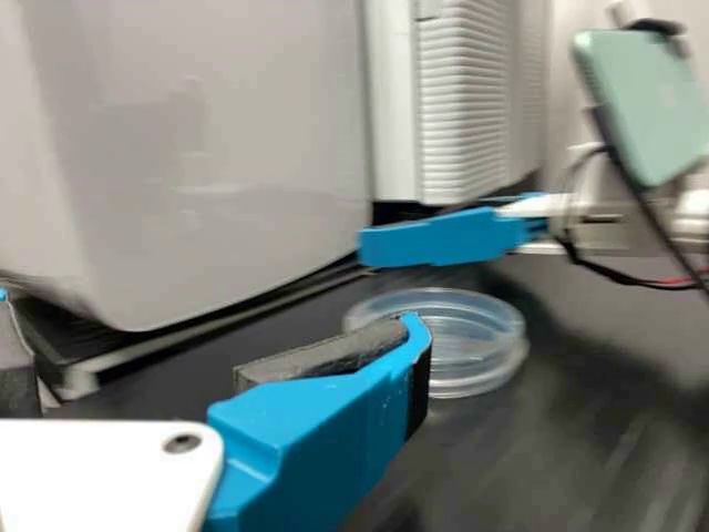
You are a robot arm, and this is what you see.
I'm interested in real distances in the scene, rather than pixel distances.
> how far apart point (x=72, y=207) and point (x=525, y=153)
51.9cm or so.
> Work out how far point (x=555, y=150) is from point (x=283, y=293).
Just about 49.7cm.
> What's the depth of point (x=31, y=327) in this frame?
It's roughly 35.9cm from the lens.
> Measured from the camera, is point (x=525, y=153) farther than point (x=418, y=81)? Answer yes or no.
Yes.
